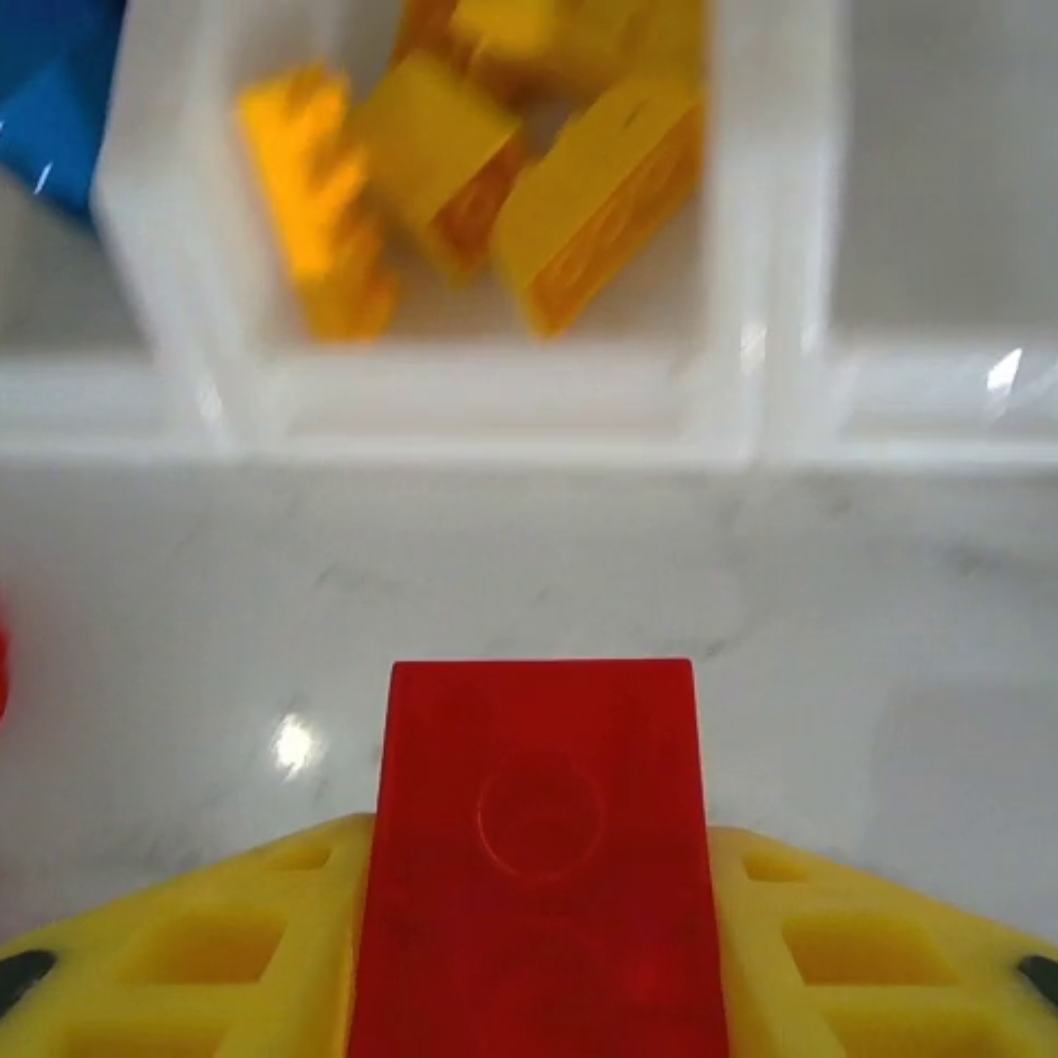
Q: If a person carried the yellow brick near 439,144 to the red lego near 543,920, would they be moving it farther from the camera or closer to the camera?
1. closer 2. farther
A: 1
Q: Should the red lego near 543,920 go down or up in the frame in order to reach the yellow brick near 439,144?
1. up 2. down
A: 1
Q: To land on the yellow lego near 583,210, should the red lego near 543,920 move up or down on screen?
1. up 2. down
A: 1
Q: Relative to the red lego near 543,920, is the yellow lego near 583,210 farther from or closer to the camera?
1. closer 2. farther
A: 2
